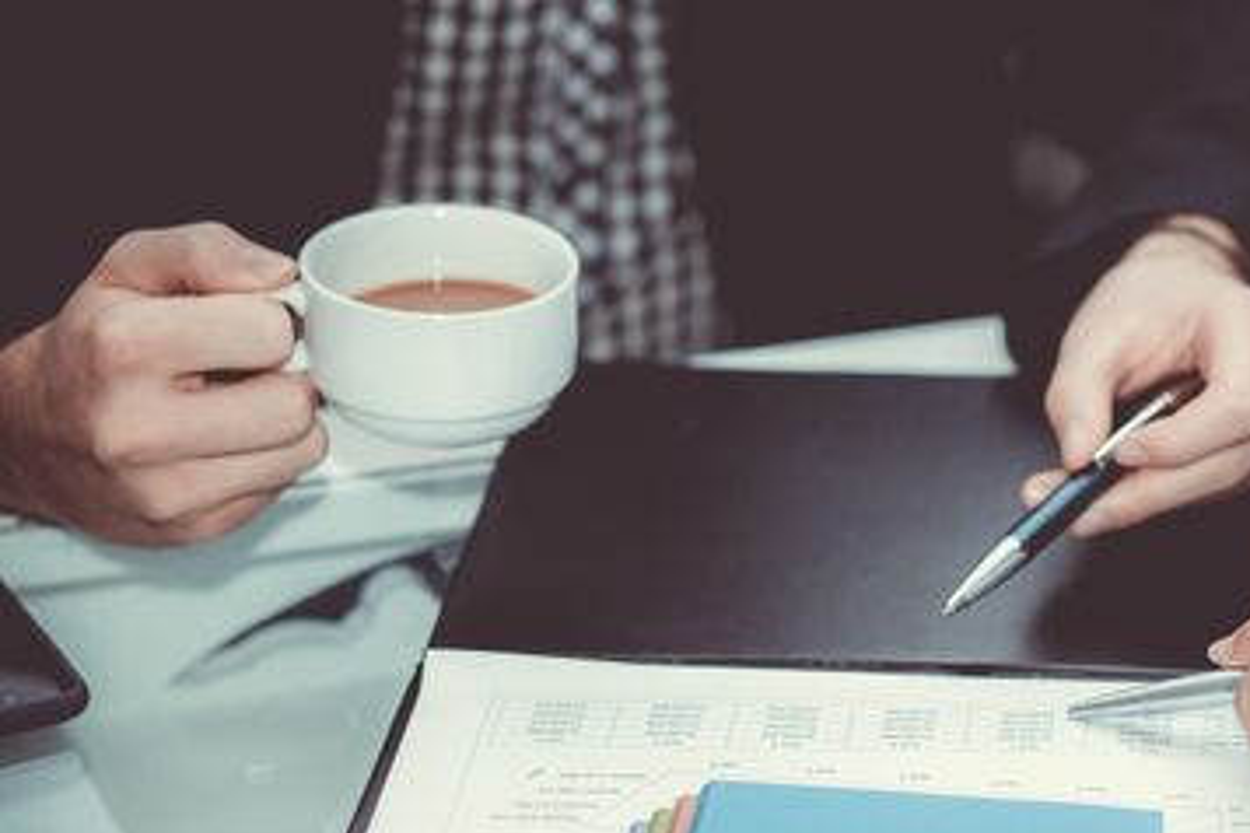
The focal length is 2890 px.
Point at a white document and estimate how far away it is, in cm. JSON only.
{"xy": [653, 736], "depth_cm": 84.0}
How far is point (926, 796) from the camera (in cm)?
81.7
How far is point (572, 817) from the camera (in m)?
0.813
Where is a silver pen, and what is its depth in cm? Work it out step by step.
Position in the image: (1066, 498)
Endpoints: (943, 614), (1192, 376)
Apparent span = sqrt((1192 - 943)^2 + (614 - 376)^2) = 344 px
Real span ≈ 10.6 cm
Distance = focal length * real span / apparent span = 2890 * 10.6 / 344 = 89.1 cm
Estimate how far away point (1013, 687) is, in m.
0.858
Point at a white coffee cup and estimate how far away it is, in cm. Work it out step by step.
Position in the image: (435, 341)
Endpoints: (281, 295), (572, 330)
Apparent span = sqrt((572 - 281)^2 + (330 - 295)^2) = 293 px
Real span ≈ 9.2 cm
Distance = focal length * real span / apparent span = 2890 * 9.2 / 293 = 90.7 cm
